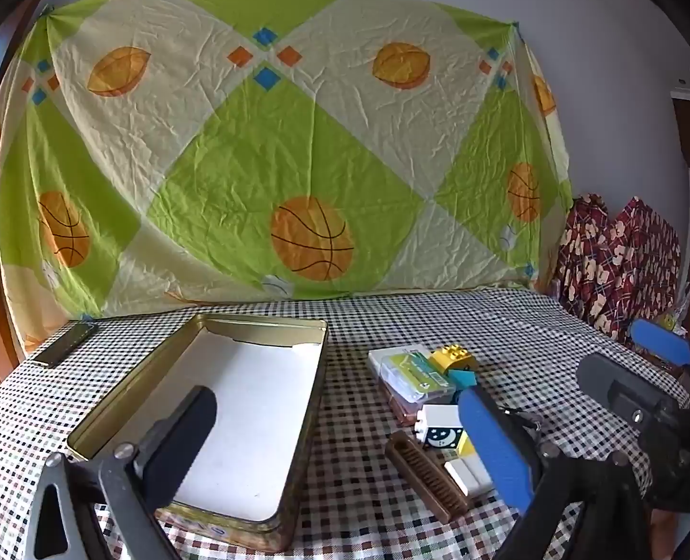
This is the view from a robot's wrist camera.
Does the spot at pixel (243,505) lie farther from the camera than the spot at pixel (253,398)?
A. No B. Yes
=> A
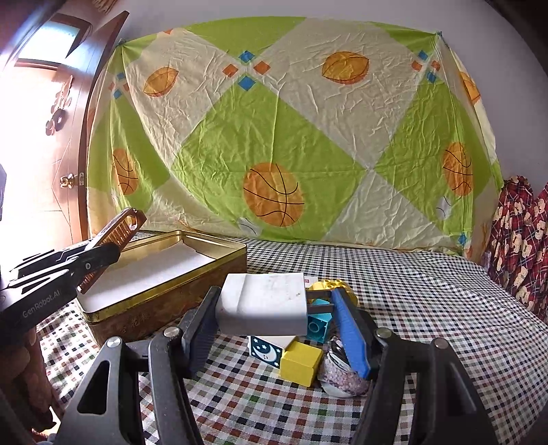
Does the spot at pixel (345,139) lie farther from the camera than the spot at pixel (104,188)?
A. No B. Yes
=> A
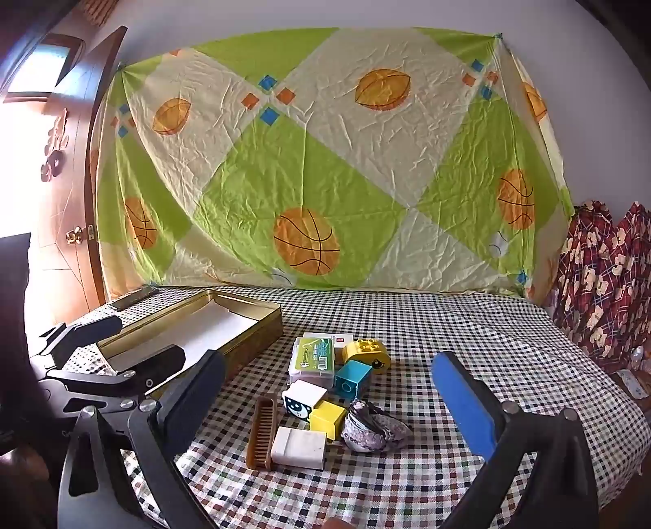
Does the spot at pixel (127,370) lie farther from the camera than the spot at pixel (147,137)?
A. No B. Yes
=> A
